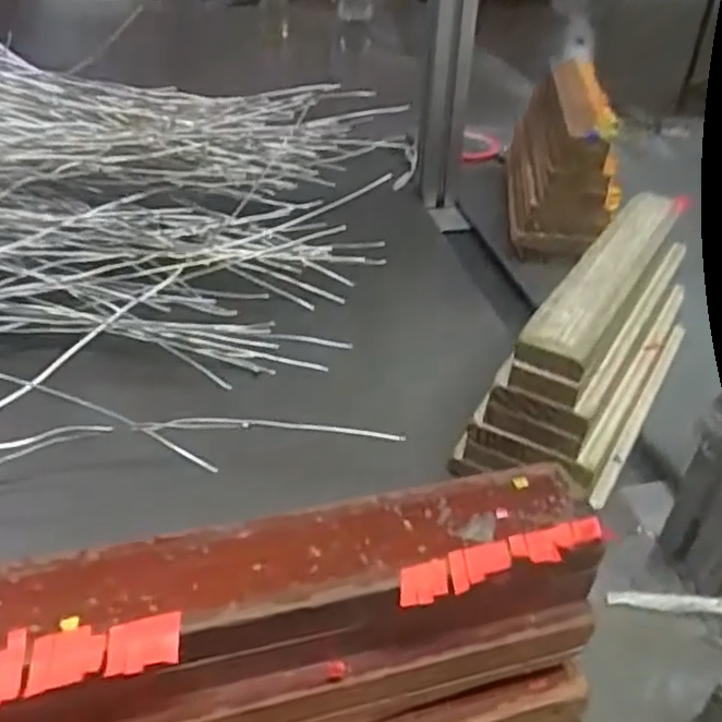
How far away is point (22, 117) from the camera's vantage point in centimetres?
55.3

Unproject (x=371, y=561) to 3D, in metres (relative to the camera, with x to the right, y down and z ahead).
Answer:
(0.003, 0.067, 0.238)

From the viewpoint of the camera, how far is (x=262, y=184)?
0.625m

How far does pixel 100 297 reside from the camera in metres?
0.518

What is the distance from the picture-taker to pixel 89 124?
55.9cm

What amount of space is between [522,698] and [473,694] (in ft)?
0.064

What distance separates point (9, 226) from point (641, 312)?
0.476m

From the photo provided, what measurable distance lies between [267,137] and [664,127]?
2.033 feet

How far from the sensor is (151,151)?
22.82 inches

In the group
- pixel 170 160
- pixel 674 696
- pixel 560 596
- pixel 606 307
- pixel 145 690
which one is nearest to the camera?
pixel 145 690

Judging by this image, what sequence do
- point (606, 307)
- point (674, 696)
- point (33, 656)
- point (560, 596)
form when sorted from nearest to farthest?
point (33, 656) → point (560, 596) → point (674, 696) → point (606, 307)

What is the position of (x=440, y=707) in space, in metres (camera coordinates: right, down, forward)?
(0.030, 0.132, 0.270)

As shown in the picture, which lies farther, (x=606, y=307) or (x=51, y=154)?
(x=51, y=154)

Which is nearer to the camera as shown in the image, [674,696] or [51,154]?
[674,696]

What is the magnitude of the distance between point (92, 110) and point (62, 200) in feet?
0.247

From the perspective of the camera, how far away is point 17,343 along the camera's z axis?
0.525 m

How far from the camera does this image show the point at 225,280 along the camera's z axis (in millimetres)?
541

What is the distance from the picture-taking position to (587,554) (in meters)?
0.249

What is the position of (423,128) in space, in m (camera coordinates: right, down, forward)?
(0.069, -0.255, 0.775)

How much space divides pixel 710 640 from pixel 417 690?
202 millimetres

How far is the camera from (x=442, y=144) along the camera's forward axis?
77.6 cm

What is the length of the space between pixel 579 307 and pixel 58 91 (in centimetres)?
45.6

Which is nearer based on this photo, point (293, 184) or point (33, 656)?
point (33, 656)
